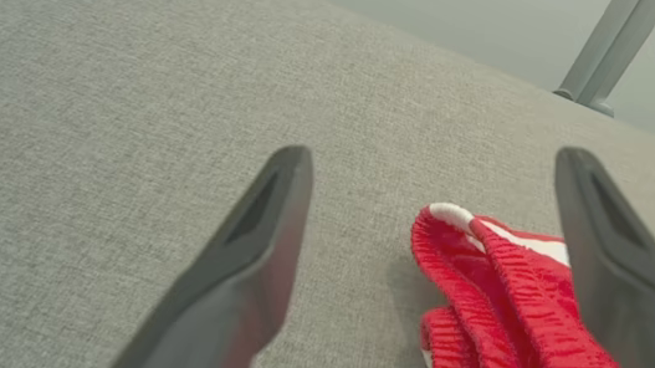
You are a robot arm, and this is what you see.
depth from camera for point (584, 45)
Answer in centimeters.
72.5
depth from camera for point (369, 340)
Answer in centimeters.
22.6
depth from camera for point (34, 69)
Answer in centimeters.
28.4
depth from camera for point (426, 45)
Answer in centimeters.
43.7
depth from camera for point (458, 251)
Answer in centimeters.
23.3
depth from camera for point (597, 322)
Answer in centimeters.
8.3
